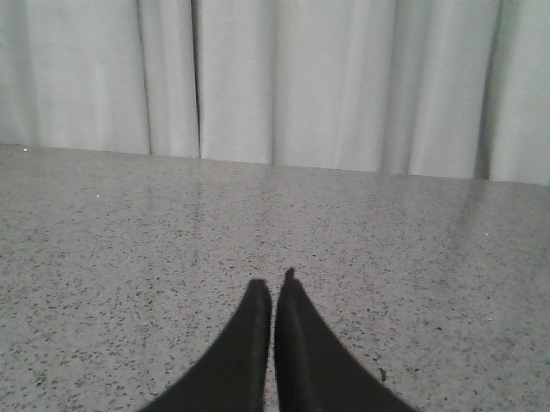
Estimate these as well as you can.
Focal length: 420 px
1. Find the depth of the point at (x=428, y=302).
approximately 30.4 centimetres
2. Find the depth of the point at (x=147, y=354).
approximately 23.9 centimetres
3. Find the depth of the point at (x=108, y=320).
approximately 26.5 centimetres
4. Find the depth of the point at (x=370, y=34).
approximately 54.5 centimetres
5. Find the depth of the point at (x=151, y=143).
approximately 61.9 centimetres
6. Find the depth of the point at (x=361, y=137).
approximately 59.5 centimetres
